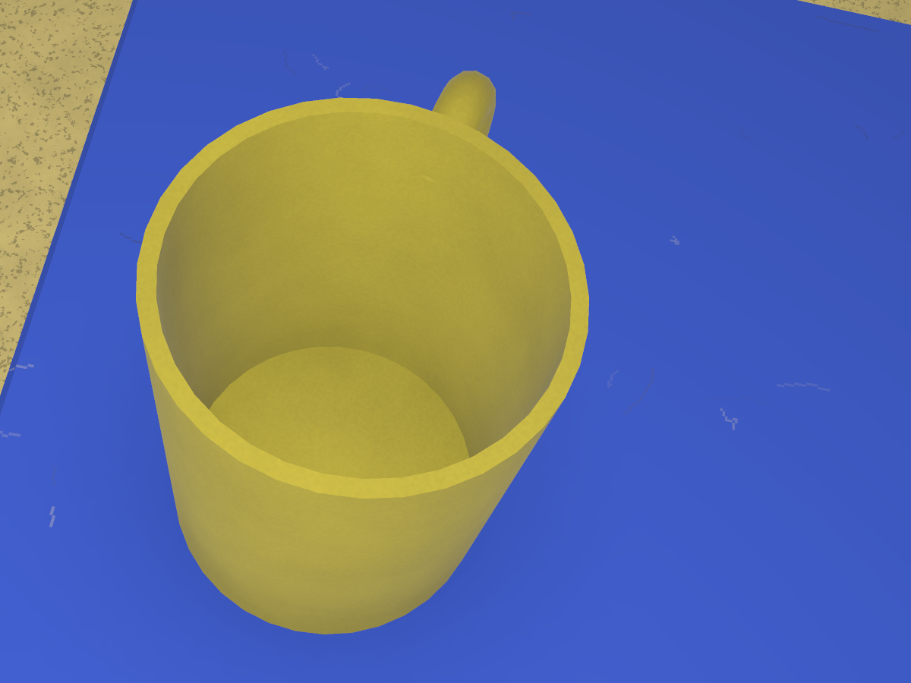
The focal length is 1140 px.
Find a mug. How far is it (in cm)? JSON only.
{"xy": [354, 348], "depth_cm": 27.8}
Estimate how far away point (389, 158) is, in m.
0.205
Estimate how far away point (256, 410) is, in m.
0.267
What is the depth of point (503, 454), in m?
0.171
